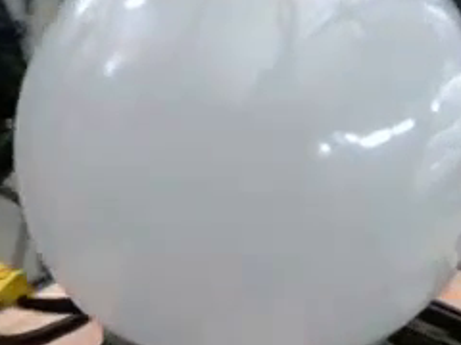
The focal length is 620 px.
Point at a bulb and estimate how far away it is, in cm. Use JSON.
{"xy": [254, 133], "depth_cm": 6.1}
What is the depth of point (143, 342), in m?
0.070
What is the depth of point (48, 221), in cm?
6.9
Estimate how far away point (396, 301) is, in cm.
6.7
